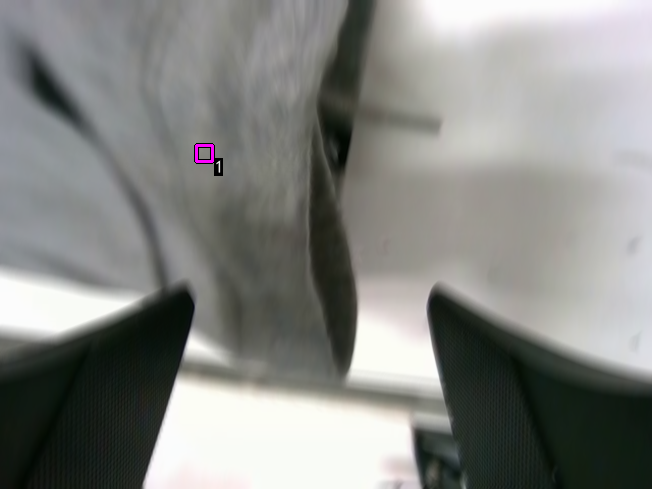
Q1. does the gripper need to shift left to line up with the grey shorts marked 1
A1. yes

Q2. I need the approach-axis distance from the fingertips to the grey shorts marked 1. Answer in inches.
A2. 3.0

